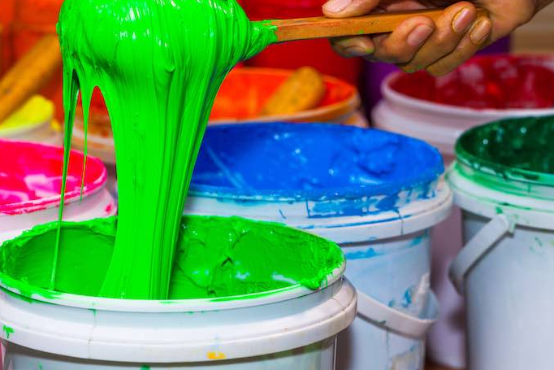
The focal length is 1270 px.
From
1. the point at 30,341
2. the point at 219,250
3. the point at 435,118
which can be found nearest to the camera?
the point at 30,341

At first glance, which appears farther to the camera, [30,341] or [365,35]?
[365,35]

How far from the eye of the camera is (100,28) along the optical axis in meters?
1.55

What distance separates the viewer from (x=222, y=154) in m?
2.29

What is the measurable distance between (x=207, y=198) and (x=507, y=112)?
83cm

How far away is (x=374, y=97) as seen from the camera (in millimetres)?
3154

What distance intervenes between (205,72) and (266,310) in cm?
33

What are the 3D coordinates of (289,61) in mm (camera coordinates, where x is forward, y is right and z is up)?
(2979, 29, 290)

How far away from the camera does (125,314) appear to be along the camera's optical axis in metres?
1.44

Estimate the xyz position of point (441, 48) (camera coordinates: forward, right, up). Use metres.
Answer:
(1.99, 0.26, 0.21)

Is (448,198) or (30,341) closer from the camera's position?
(30,341)

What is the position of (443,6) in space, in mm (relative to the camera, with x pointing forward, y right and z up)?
(2133, 277, 299)

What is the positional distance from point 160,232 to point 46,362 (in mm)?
231

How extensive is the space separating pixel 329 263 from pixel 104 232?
339 millimetres

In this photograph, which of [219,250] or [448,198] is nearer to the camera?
[219,250]

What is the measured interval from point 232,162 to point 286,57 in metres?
0.74

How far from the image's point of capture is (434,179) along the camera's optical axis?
6.72ft

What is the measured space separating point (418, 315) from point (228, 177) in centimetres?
44

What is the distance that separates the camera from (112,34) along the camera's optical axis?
155cm

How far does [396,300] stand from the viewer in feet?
6.68

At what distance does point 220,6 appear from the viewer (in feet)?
5.32

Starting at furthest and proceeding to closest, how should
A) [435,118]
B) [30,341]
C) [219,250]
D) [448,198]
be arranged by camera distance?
1. [435,118]
2. [448,198]
3. [219,250]
4. [30,341]

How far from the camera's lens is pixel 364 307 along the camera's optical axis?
196 centimetres
